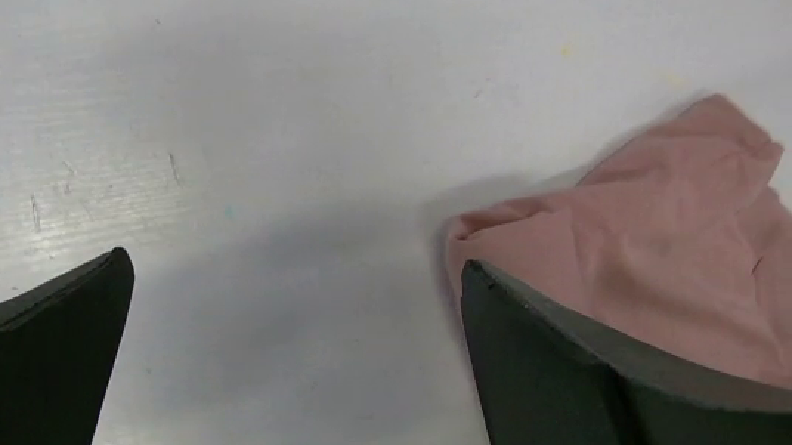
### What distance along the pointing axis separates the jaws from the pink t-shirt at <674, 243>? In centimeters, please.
9.9

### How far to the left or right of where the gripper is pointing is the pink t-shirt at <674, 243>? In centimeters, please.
19.6 to the right

